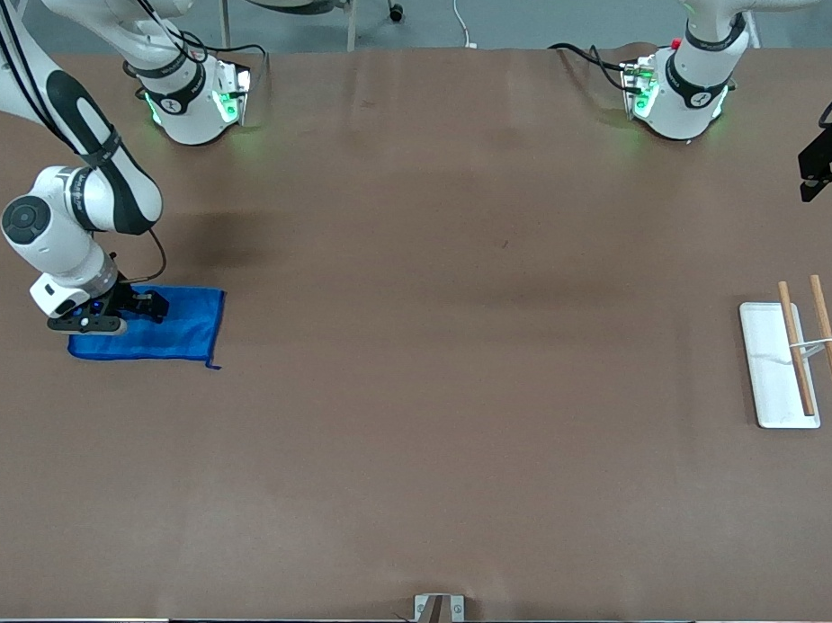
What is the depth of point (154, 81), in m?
1.14
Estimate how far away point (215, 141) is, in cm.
130.5
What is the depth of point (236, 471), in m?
1.06
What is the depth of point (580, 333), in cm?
113.0
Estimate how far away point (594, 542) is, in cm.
99.8
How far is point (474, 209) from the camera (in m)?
1.24
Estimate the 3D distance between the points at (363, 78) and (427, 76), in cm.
14.7
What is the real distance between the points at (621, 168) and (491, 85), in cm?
35.0
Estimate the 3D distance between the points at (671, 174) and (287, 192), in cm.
82.5
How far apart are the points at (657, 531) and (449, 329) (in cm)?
51.2
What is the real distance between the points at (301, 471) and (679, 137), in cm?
104.3
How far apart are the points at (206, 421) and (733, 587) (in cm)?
96.0
